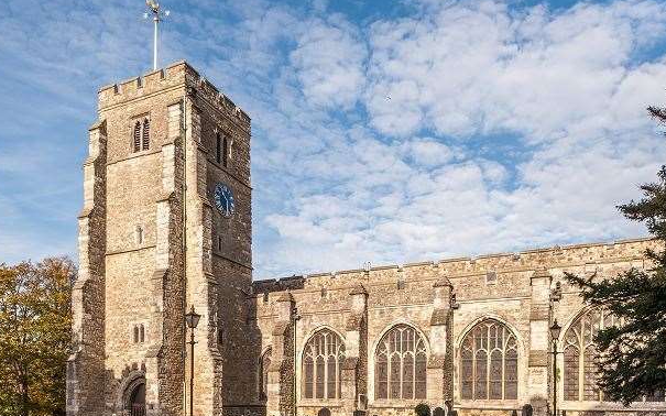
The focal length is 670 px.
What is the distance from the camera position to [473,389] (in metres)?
28.1

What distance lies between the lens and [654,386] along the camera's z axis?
14392 millimetres

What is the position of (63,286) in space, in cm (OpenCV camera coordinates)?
(-1404, 410, 3491)

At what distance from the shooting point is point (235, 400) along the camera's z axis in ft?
106

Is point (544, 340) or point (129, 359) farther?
point (129, 359)

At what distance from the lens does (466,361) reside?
2858 centimetres

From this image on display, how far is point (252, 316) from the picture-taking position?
34630mm

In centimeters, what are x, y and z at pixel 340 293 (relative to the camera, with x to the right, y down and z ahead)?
(37, 414, 3241)

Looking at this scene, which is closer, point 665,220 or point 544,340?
point 665,220

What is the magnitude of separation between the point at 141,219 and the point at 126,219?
37.2 inches

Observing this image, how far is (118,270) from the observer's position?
31858 millimetres

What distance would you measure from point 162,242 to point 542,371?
17.1 meters

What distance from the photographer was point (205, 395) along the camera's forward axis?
1148 inches

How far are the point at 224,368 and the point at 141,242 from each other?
7113 mm

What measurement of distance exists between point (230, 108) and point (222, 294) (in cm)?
1037

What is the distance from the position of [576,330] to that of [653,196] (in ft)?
44.1

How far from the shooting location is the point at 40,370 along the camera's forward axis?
103 ft

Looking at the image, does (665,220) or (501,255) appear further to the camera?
(501,255)

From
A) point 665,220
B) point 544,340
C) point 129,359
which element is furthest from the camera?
point 129,359

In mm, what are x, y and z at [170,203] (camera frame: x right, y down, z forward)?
(-7409, -227, 30409)

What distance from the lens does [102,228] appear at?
107 feet

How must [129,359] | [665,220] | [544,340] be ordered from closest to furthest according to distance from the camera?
[665,220]
[544,340]
[129,359]

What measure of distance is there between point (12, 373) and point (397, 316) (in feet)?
59.1
